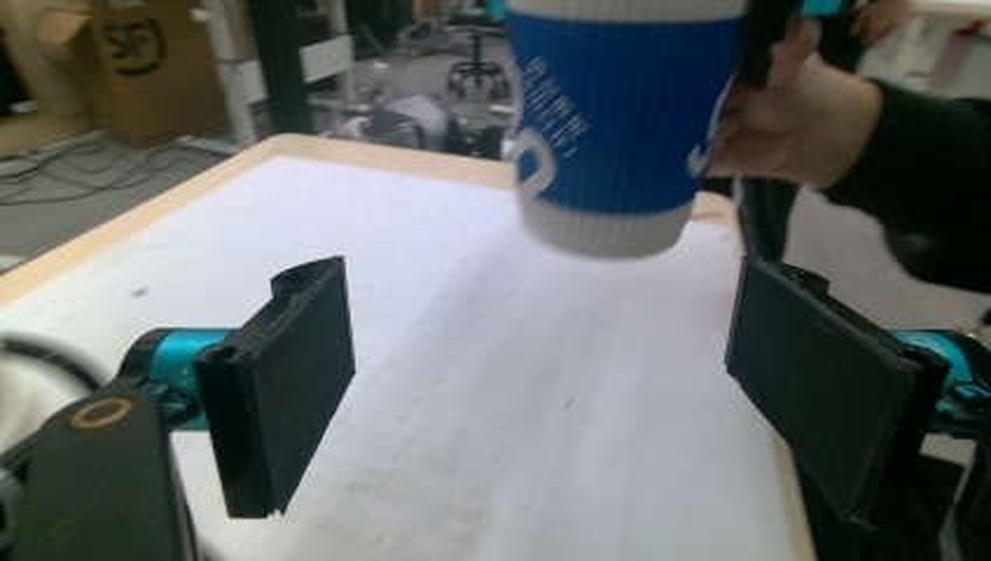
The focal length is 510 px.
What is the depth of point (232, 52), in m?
1.990
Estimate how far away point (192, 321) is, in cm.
34.6
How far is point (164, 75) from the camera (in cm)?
221.2
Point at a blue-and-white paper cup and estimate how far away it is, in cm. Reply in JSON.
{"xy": [625, 61], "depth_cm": 12.6}
